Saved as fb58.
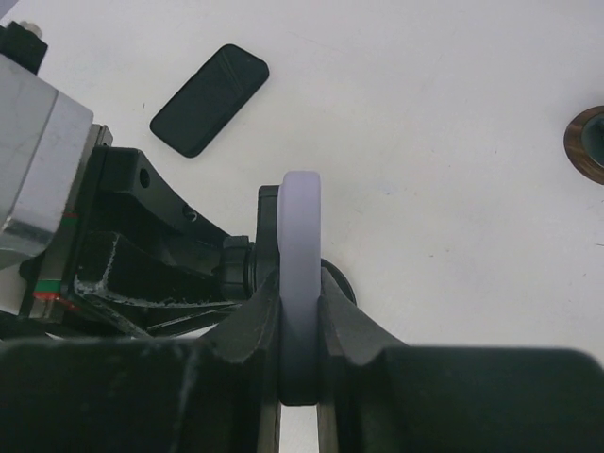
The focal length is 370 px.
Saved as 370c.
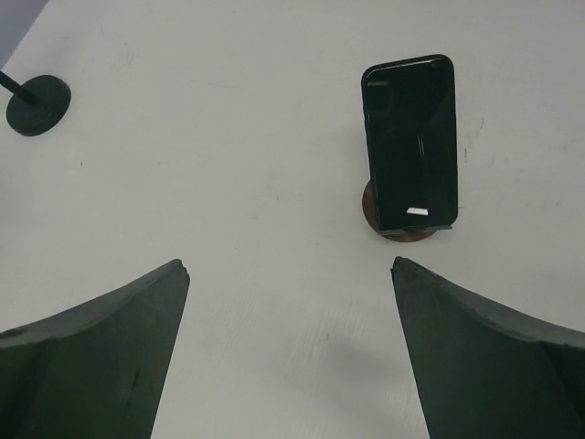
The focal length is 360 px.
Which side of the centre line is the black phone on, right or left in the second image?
right
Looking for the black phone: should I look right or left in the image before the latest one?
left
